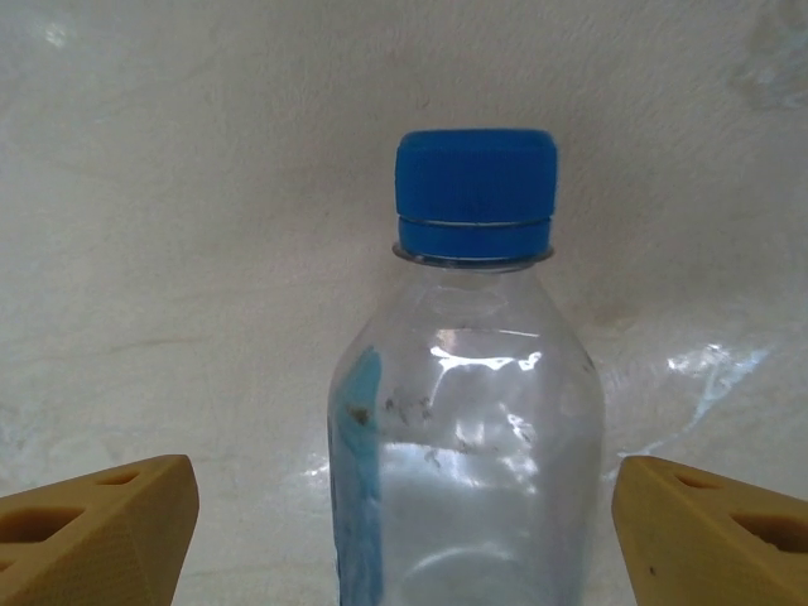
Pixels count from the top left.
Dragging both straight at the camera, does the blue cap near x=475, y=190 reach it before the blue-labelled bottle near x=467, y=397? Return JSON.
=> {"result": "yes"}
Moving straight at a fixed speed, which of the blue-labelled bottle near x=467, y=397 or the blue cap near x=475, y=190 would take the camera fewer seconds to touch? Return JSON.
=> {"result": "the blue cap"}
